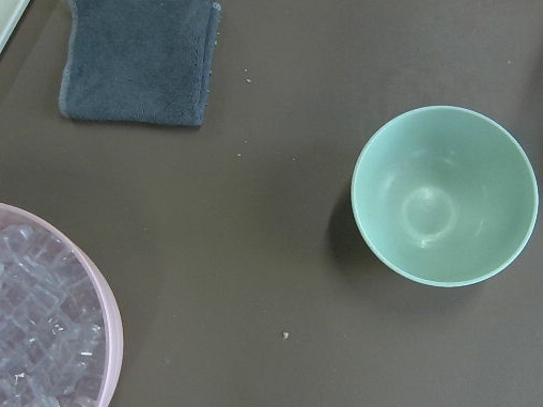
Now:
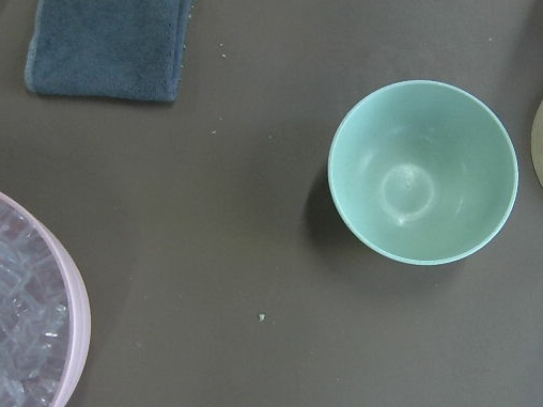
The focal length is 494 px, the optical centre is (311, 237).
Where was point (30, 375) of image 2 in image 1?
[65, 391]
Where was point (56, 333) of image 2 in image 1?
[91, 352]
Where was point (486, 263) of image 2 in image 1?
[507, 283]
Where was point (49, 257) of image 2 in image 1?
[85, 279]
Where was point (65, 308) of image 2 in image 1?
[100, 328]
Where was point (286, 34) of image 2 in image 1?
[309, 59]
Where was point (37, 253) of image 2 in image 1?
[74, 275]
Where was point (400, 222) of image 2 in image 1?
[421, 243]
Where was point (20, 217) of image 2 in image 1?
[57, 240]
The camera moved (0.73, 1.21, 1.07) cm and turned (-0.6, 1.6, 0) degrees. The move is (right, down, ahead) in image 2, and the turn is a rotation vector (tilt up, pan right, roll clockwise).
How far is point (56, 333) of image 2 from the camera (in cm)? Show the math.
In image 1: (91, 352)
Lens distortion: small
Without the rotation = (91, 352) rotated by (0.6, -1.6, 0) degrees = (75, 348)
Parallax in x = 75 - 56 = 19 px
Pixels from centre = 75 - 311 = -236 px
Depth = (focal length * move right - pixels from centre * move ahead) / parallax = (494 * 0.73 - (-236) * 1.07) / 19 = (360.62 - (-252.52)) / 19 = 613.14 / 19 = 32.3 cm
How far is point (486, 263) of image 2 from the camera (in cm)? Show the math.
In image 1: (507, 283)
Lens distortion: small
Without the rotation = (507, 283) rotated by (0.6, -1.6, 0) degrees = (491, 277)
Parallax in y = 277 - 263 = 14 px
Pixels from centre = 277 - 237 = 40 px
Depth = (focal length * move down - pixels from centre * move ahead) / parallax = (494 * 1.21 - 40 * 1.07) / 14 = (597.74 - 42.8) / 14 = 554.94 / 14 = 39.6 cm
